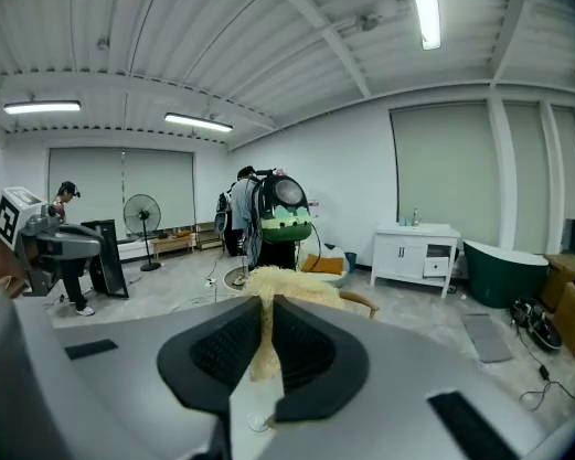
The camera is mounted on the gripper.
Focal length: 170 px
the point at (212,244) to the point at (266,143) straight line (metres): 2.88
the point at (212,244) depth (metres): 4.09
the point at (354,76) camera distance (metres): 1.52
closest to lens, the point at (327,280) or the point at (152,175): point at (327,280)
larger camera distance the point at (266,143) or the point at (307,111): point at (266,143)
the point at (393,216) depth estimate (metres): 2.32
